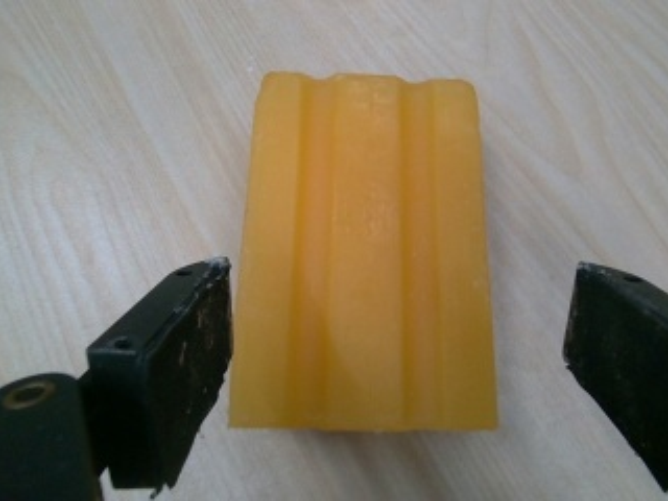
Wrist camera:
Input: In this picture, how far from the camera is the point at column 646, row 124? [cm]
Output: 17.6 cm
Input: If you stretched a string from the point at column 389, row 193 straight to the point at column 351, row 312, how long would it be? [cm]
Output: 3.7 cm
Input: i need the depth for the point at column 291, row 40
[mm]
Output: 183 mm
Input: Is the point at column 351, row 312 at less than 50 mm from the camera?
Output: no
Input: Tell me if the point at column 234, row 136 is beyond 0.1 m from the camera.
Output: yes
